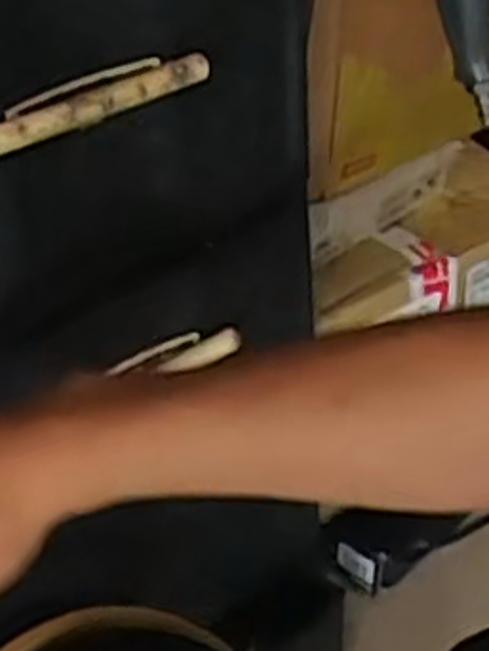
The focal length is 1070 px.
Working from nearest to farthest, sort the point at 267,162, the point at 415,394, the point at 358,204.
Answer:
the point at 415,394
the point at 267,162
the point at 358,204

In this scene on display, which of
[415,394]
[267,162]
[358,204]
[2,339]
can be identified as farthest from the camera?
[358,204]

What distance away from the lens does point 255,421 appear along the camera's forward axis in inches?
17.00

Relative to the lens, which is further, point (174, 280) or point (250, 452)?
point (174, 280)

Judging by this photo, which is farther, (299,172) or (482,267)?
(482,267)

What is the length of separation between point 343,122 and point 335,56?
0.081m

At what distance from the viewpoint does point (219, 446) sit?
17.12 inches

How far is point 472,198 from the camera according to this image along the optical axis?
0.976 meters

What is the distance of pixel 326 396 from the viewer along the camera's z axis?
0.429 m

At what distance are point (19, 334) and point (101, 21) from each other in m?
0.200

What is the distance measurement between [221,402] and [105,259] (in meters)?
0.242

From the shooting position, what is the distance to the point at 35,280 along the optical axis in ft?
2.101

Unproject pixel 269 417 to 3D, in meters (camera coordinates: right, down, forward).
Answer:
(0.010, 0.036, 0.432)

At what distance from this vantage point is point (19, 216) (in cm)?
61.1

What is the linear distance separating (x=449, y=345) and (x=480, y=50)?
0.884 ft

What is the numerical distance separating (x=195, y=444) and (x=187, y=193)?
266 millimetres

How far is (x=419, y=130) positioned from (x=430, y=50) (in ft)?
0.310

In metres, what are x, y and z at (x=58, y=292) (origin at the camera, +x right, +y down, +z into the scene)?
(-0.113, -0.021, 0.652)

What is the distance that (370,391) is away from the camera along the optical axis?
0.425 metres

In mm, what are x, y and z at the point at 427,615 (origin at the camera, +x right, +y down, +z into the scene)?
(187, 294, 1127)

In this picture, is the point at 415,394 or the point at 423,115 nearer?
the point at 415,394

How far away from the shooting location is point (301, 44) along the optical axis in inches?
29.30

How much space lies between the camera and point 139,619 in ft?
2.284
